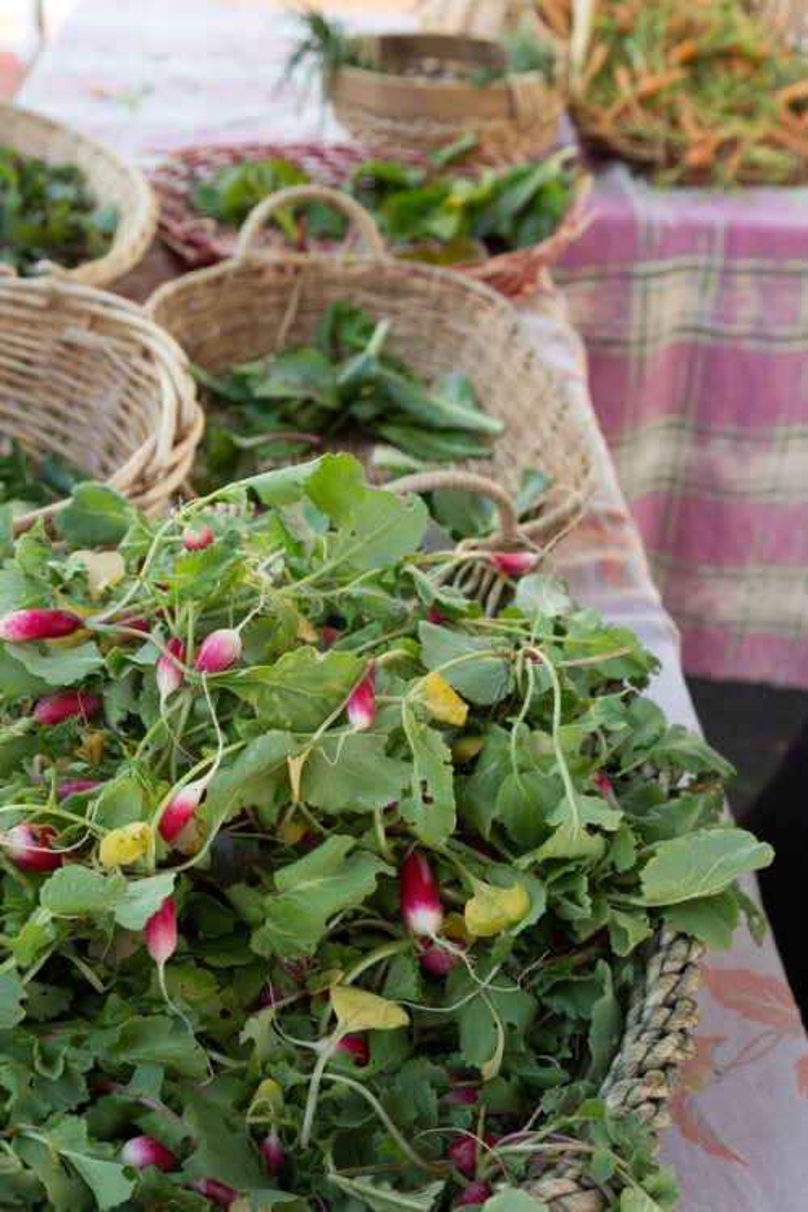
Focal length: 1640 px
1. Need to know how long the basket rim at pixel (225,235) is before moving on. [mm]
About 427 millimeters
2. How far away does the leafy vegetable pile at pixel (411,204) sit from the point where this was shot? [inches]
About 64 inches
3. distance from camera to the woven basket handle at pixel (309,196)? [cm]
About 150 centimeters
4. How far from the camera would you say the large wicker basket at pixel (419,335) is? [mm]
About 1510 millimeters
